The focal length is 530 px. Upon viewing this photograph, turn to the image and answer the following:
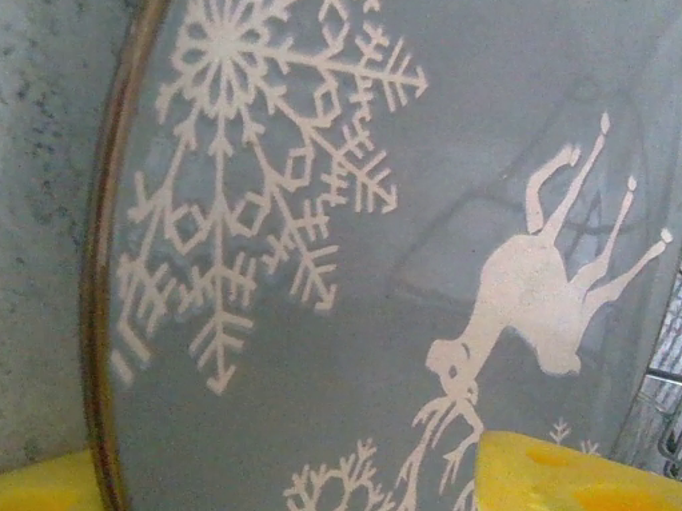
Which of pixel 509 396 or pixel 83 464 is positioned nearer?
pixel 83 464

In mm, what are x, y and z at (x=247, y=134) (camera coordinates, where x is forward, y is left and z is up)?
(81, 15, 19)

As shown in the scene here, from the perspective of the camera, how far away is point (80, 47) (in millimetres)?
70

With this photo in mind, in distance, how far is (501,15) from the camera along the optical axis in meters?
0.121

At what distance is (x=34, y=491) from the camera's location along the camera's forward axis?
6.8cm

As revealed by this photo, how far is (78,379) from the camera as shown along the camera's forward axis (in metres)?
0.078

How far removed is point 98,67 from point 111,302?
0.033 m

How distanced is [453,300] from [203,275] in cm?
7.0

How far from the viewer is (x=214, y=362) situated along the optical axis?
0.082 m

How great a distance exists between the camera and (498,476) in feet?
0.261

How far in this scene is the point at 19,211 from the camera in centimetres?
6.9

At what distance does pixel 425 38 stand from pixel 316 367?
6.8cm

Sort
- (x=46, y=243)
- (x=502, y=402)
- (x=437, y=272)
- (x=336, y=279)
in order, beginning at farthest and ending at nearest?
(x=502, y=402)
(x=437, y=272)
(x=336, y=279)
(x=46, y=243)

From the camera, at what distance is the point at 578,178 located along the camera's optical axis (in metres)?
0.163

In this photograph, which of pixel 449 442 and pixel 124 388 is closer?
pixel 124 388

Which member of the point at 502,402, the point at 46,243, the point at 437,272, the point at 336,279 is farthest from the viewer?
the point at 502,402

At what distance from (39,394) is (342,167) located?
6.2 cm

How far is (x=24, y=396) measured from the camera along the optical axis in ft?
0.241

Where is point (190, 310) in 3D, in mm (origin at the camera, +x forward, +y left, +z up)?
(78, 23, -8)

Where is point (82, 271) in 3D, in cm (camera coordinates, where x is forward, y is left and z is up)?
(7.3, 3.7, -0.2)

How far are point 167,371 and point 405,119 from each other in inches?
2.60

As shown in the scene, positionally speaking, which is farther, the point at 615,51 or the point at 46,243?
the point at 615,51

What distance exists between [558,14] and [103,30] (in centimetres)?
11.7
